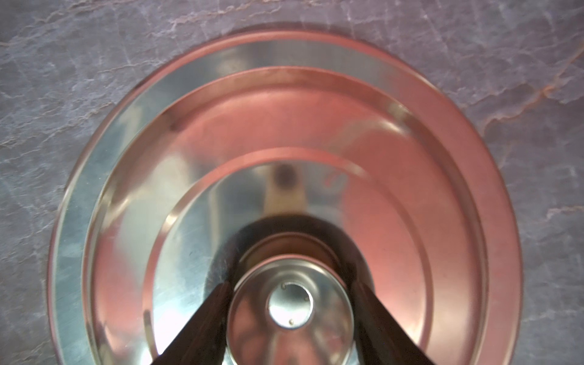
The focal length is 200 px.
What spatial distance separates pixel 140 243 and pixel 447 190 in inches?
6.68

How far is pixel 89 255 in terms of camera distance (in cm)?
11.9

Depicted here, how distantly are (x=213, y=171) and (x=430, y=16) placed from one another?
0.152m

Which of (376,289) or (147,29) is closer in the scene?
(376,289)

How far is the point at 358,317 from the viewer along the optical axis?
8.8 cm

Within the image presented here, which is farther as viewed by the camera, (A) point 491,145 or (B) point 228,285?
(A) point 491,145

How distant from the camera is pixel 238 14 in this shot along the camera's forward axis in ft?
0.412

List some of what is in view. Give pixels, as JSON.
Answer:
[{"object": "knob", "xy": [290, 303]}]

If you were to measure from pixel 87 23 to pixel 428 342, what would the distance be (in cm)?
26.5

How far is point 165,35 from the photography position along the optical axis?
0.418 feet

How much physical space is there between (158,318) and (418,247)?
0.148 metres

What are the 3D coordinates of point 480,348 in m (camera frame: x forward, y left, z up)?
(0.111, -0.104, -0.086)

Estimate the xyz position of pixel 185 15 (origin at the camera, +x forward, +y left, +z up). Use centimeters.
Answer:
(12.7, 6.4, 9.4)

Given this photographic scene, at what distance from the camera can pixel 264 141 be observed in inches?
4.24

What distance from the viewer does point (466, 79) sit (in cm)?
12.1

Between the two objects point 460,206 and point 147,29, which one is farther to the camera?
point 147,29

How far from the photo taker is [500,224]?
0.353 feet

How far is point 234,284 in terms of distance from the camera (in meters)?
0.100
